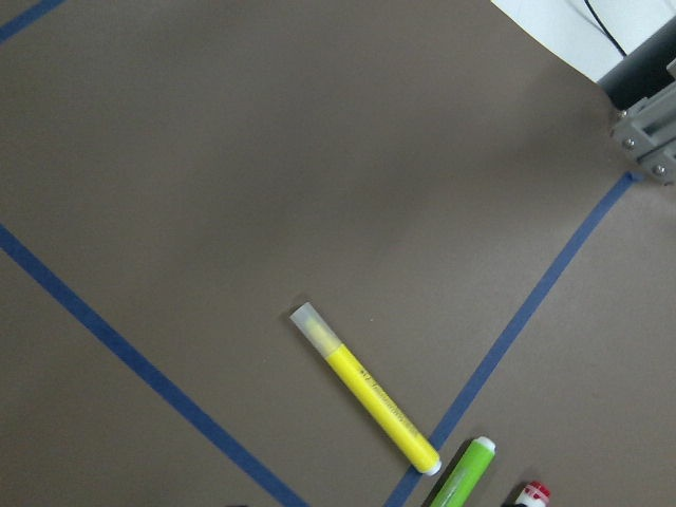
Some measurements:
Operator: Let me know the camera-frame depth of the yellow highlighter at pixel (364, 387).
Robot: 31.5 centimetres
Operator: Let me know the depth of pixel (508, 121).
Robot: 39.3 centimetres
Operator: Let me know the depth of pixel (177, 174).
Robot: 33.3 centimetres
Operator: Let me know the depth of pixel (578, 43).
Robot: 57.0 centimetres
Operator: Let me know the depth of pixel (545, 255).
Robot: 37.0 centimetres
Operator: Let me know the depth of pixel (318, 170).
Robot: 35.3 centimetres
